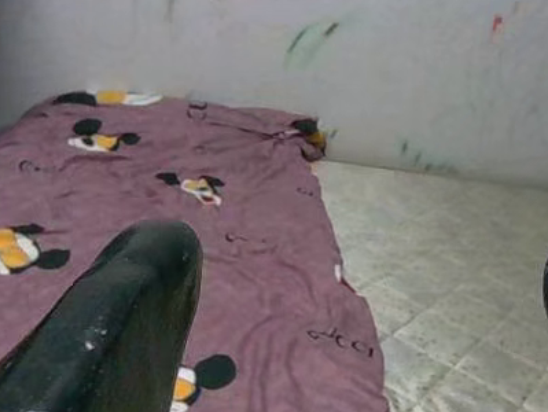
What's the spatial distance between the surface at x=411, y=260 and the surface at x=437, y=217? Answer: Estimated: 222 mm.
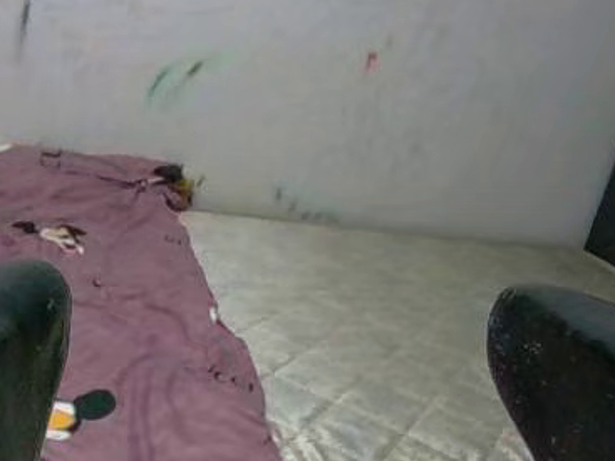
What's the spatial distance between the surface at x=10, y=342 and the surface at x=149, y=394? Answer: Estimated: 729 mm.
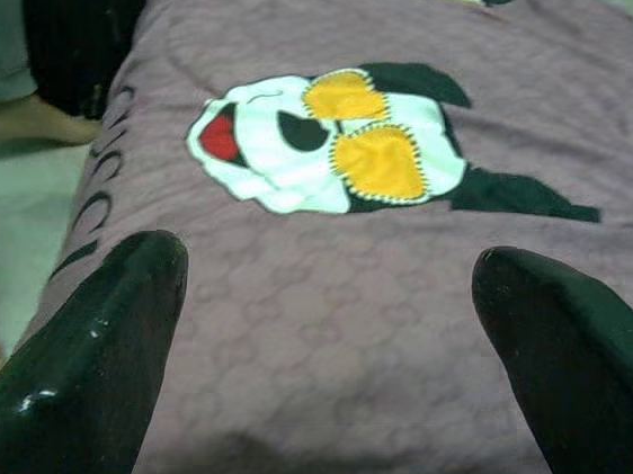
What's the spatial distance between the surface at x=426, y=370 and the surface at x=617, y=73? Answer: Estimated: 446 mm.
